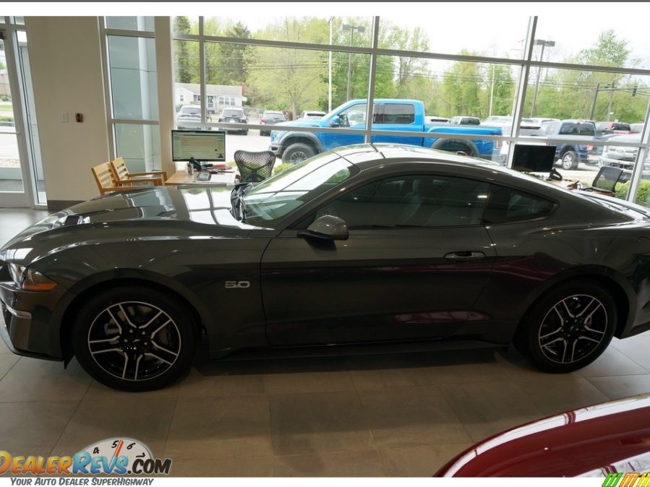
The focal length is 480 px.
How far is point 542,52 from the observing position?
753 centimetres

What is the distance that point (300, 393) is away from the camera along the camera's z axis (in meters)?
2.68

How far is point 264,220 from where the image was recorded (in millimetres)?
2649

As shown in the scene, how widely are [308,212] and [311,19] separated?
542 cm

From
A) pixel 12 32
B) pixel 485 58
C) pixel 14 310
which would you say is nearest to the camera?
pixel 14 310

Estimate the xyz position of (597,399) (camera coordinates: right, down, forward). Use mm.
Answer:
(1604, 921, 2789)

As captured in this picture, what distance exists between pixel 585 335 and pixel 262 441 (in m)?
2.05

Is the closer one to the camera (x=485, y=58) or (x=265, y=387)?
(x=265, y=387)

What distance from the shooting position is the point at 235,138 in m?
7.37

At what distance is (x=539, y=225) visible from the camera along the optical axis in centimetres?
278

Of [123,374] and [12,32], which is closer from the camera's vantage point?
[123,374]

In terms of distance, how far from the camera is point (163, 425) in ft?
7.81

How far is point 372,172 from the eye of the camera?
2672 mm

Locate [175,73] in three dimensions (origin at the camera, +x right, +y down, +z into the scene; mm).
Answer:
(-2147, -2443, 6892)

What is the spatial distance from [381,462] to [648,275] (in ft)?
6.52

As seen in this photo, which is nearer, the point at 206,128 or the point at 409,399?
the point at 409,399

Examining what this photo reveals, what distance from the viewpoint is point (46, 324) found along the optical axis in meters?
2.41

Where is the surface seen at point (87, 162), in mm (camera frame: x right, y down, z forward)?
(-3295, -1126, 6657)

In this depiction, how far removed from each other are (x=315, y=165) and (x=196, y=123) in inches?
180

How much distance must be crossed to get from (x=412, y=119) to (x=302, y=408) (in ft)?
19.4

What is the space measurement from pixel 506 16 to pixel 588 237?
5.85 m

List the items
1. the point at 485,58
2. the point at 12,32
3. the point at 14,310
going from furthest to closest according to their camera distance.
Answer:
the point at 485,58, the point at 12,32, the point at 14,310

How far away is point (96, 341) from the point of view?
249 centimetres
